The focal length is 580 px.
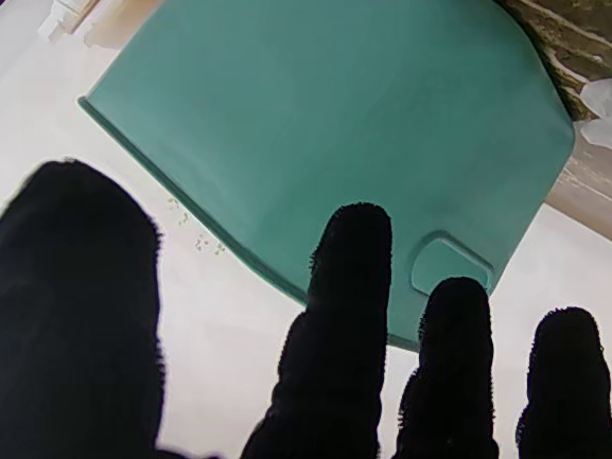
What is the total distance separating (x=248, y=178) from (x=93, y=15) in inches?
34.55

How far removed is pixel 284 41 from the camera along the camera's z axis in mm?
269

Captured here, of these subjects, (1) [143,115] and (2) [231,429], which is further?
(2) [231,429]

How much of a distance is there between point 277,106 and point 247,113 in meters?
0.015

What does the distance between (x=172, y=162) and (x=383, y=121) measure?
10.2 cm

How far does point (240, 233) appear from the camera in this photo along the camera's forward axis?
23.7 centimetres

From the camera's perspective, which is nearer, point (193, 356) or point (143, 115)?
point (143, 115)

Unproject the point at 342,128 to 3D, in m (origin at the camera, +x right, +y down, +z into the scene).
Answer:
(0.016, -0.041, 0.234)

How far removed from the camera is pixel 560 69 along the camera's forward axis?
260mm

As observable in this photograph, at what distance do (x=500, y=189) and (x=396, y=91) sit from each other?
7.7cm

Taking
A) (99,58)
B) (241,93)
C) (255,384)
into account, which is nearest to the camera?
(241,93)

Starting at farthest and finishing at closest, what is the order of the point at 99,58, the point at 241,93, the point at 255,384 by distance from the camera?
the point at 99,58, the point at 255,384, the point at 241,93

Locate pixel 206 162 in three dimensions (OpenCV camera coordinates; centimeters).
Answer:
(-4.1, -2.9, 26.2)

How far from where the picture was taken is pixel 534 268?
0.576 meters

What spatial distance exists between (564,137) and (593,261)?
31.1 cm

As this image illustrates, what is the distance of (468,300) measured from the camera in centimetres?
12.8

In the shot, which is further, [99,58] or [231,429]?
[99,58]

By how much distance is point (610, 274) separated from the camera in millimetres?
540

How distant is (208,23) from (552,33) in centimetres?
17.1

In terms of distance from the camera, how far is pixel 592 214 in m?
0.492

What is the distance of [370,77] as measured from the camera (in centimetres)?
23.6

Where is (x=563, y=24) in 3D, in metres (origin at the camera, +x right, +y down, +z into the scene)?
(0.104, -0.083, 0.220)

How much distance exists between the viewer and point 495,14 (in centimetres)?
23.2
